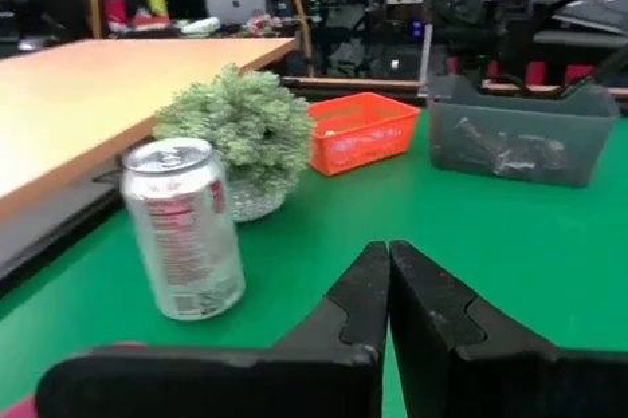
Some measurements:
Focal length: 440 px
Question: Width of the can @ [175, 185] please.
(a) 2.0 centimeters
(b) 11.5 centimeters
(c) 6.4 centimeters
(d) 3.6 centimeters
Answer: c

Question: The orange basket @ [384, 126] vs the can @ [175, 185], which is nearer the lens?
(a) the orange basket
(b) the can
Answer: b

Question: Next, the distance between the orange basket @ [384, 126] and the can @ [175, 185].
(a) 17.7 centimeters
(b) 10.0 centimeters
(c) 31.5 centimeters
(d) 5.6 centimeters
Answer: c

